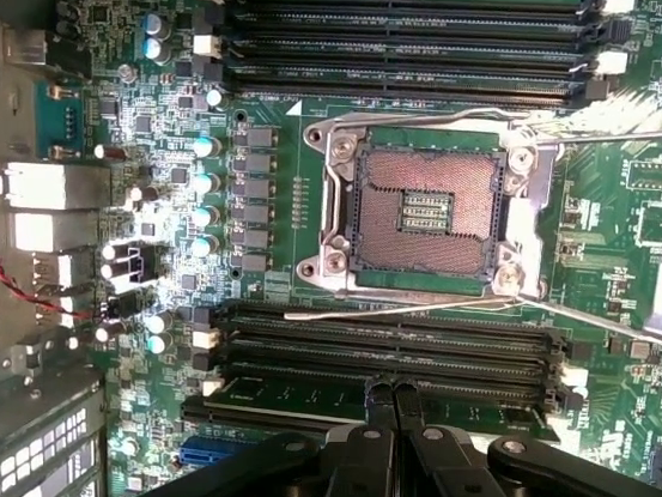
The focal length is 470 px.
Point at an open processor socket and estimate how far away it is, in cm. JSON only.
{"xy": [424, 212], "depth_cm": 19.2}
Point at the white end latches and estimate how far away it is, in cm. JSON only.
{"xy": [571, 383], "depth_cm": 17.8}
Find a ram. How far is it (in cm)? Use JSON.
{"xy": [277, 388], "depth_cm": 19.6}
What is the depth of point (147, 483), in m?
0.226
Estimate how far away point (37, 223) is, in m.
0.182
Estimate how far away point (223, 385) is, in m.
0.196
